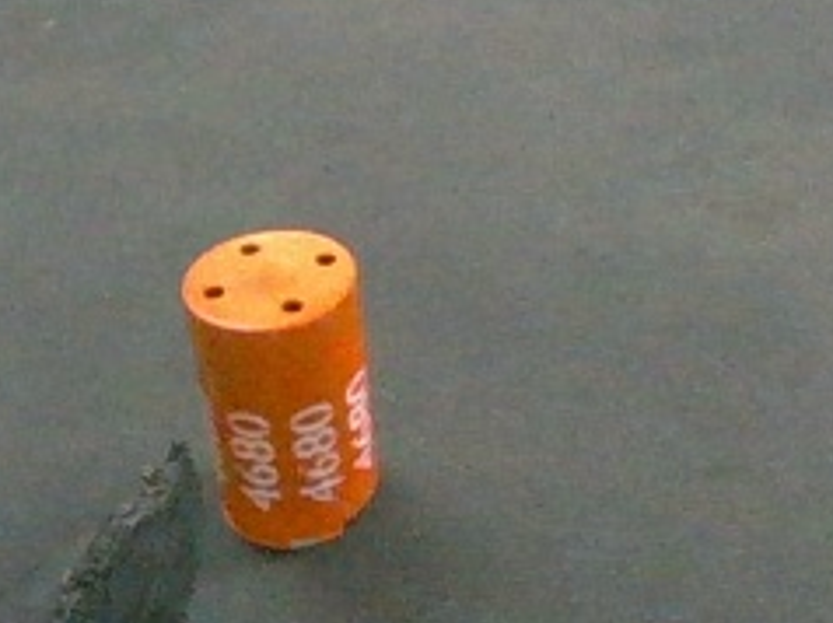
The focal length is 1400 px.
How much jaw opening does the orange cap at <285, 383> require? I need it in centimetres. Leave out the unit.
4.3
